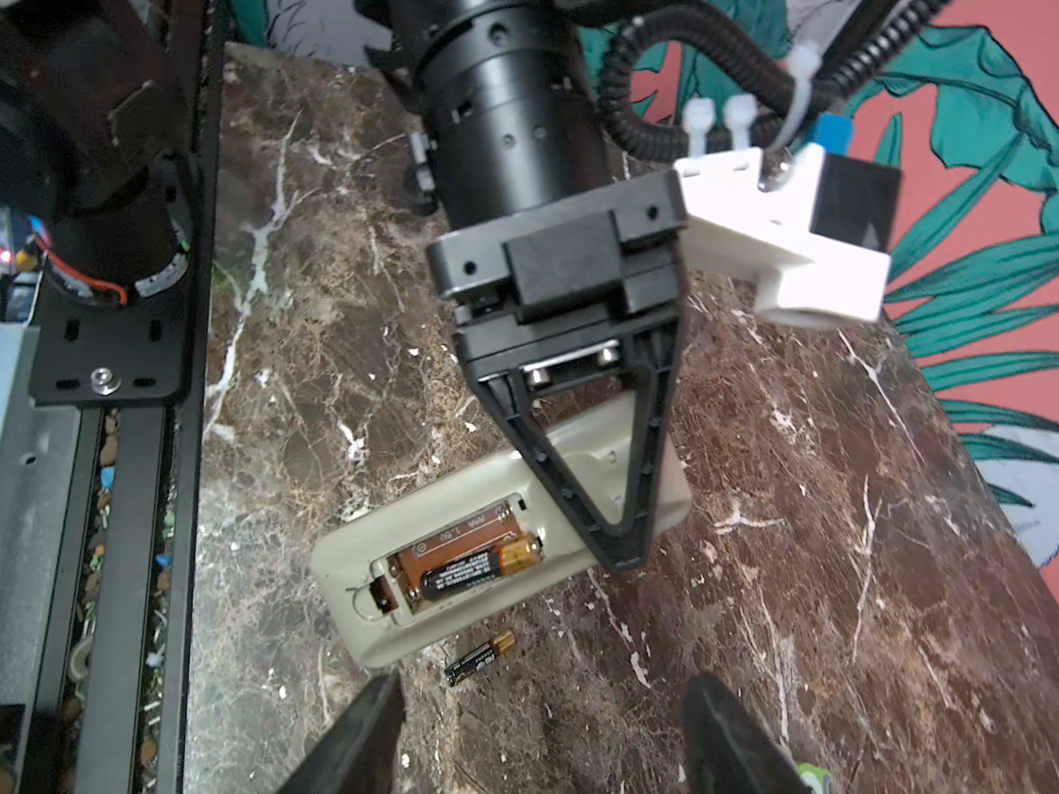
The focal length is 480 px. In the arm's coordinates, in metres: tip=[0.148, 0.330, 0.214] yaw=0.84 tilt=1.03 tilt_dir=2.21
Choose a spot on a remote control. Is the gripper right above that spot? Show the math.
Remote control: at (505, 516)
Where the gripper would land: (419, 716)
Error right in the image ≈ 0.006 m
Error up in the image ≈ 0.054 m
Image right, in the arm's axes = (cos(yaw), sin(yaw)) = (cos(0.84), sin(0.84)) = (0.667, 0.745)
Image up, in the arm's axes = (-sin(yaw), cos(yaw)) = (-0.745, 0.667)
Move = error right × image right + error up × image up = 0.006 × (0.667, 0.745) + 0.054 × (-0.745, 0.667) = (-0.036, 0.040) m
New position = tip + move = (0.148, 0.330) + (-0.036, 0.040) = (0.112, 0.370) m
Length of the move = √((-0.036)² + 0.040²) = 0.054 m
Lined up (within 0.02 m)? 0.054 ≥ 0.02, so no
